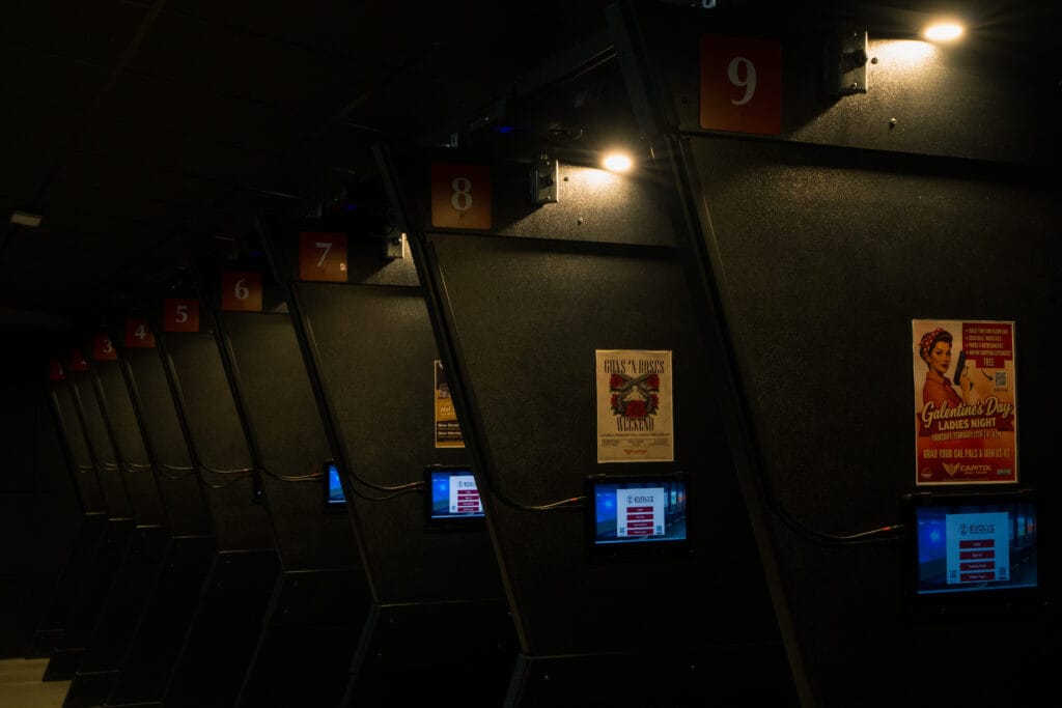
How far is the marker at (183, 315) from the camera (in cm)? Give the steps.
Edge pixels: (163, 315), (199, 315)
True span parallel to the image plane ≈ 17.1 cm
Apparent span = 199 - 163 = 36 px
Focal length ≈ 1420 px
Depth = focal length × true span / apparent span = 1420 × 17.1 / 36 = 674.5 cm
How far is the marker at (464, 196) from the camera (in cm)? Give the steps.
Edge pixels: (461, 164), (461, 229)
True span parallel to the image plane ≈ 15.5 cm
Apparent span = 229 - 164 = 65 px
Depth = focal length × true span / apparent span = 1420 × 15.5 / 65 = 338.6 cm
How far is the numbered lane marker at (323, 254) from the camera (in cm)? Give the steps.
Edge pixels: (323, 232), (323, 282)
True span parallel to the image plane ≈ 15.5 cm
Apparent span = 282 - 232 = 50 px
Depth = focal length × true span / apparent span = 1420 × 15.5 / 50 = 440.2 cm
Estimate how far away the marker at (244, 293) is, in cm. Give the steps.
Edge pixels: (221, 289), (263, 289)
True span parallel to the image plane ≈ 16.3 cm
Apparent span = 263 - 221 = 42 px
Depth = focal length × true span / apparent span = 1420 × 16.3 / 42 = 551.1 cm
